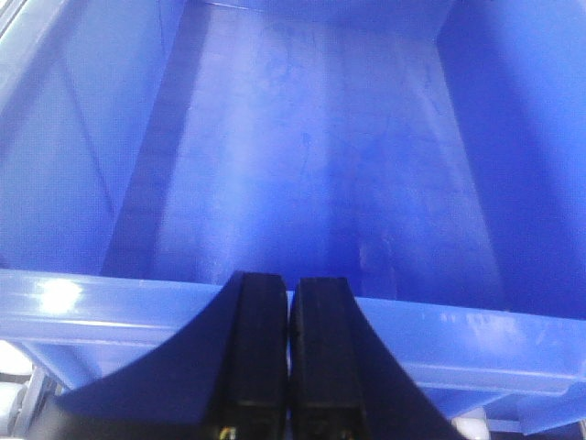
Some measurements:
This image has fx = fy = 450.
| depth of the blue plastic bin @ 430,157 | 44.7 centimeters |
